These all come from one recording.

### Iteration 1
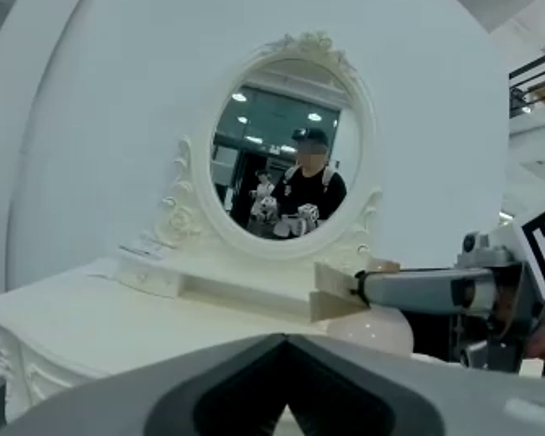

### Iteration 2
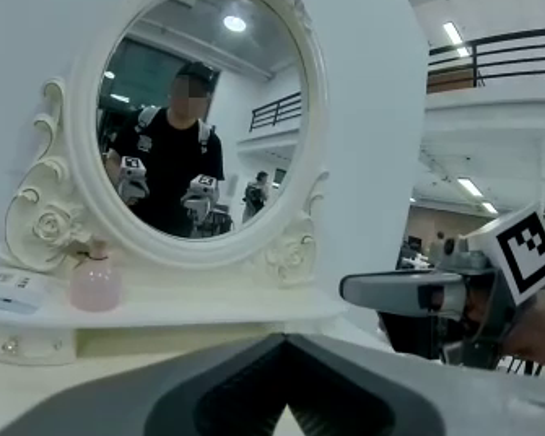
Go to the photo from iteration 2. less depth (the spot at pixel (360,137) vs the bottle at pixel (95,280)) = bottle at pixel (95,280)
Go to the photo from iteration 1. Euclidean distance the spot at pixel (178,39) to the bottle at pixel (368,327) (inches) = 36.7
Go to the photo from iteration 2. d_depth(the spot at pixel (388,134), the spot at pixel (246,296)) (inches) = 11.3
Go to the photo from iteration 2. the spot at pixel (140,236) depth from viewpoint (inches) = 16.0
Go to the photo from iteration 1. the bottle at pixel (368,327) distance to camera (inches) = 6.9
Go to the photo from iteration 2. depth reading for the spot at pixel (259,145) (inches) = 22.1
